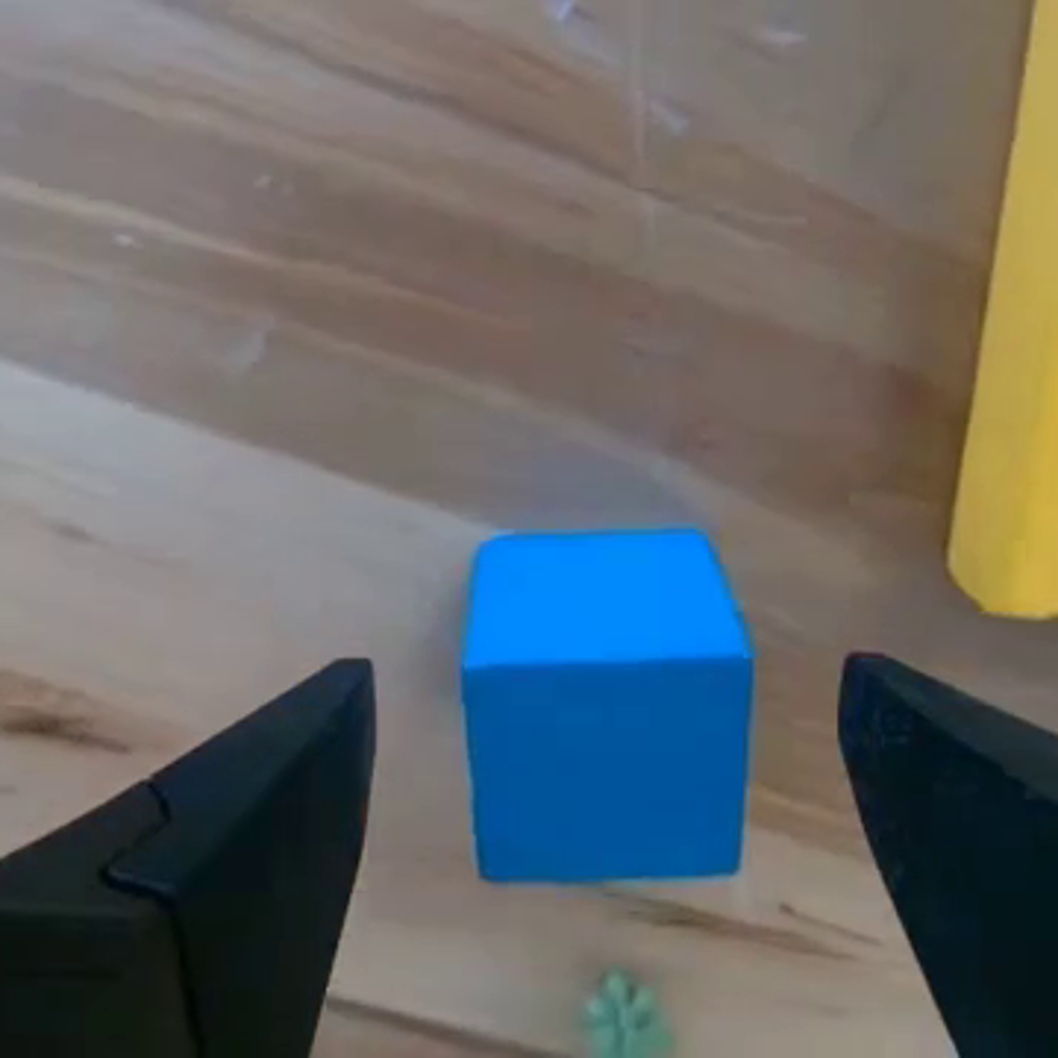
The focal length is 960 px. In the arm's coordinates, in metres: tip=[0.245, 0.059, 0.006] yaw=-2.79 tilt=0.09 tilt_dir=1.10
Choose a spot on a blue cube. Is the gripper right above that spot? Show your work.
Blue cube: pixel (609, 642)
Spot straight below the gripper: (619, 694)
Offset right in the image ≈ -0.002 m
Offset up in the image ≈ 0.010 m
Image right, in the arm's axes = (cos(yaw), sin(yaw)) = (cos(-2.79), sin(-2.79)) = (-0.939, -0.344)
Image up, in the arm's axes = (-sin(yaw), cos(yaw)) = (0.344, -0.939)
Move = offset right × image right + offset up × image up = -0.002 × (-0.939, -0.344) + 0.010 × (0.344, -0.939) = (0.005, -0.009) m
New position = tip + move = (0.245, 0.059) + (0.005, -0.009) = (0.250, 0.050) m
Distance to move = √(0.005² + (-0.009)²) = 0.010 m
Lined up (within 0.02 m)? 0.010 < 0.02, so yes
